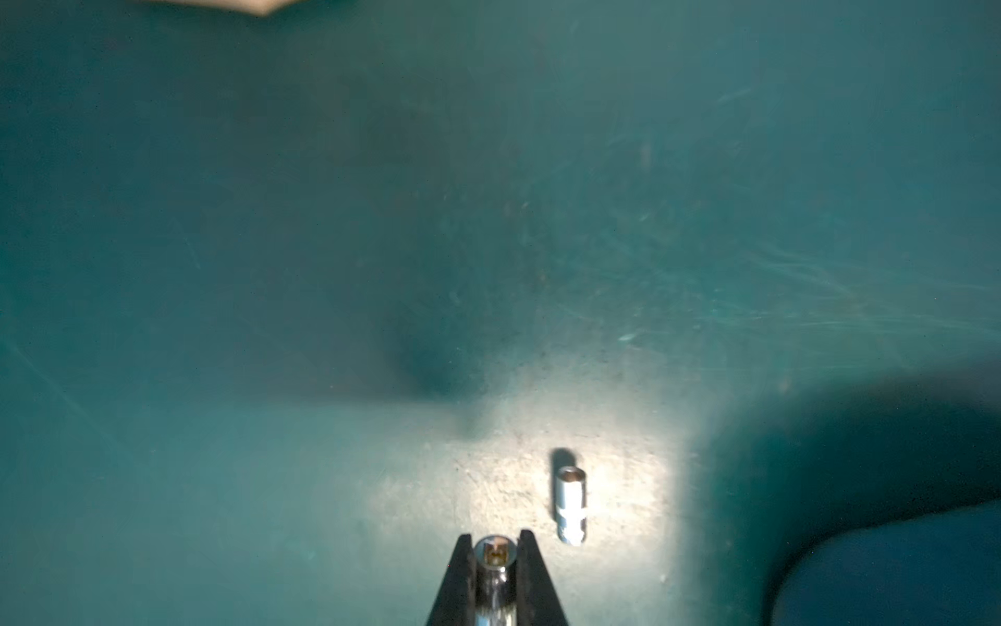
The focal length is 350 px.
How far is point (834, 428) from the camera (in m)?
0.145
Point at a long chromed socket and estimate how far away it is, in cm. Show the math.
Pixel: (571, 479)
Edges: (570, 466), (570, 544)
Span in the image = 544 − 466 = 78 px
Actual span ≈ 2.9 cm
Depth = focal length × actual span ÷ span in the image = 350 × 2.9 ÷ 78 = 13.0 cm
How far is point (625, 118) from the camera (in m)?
0.116
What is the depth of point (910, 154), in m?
0.126
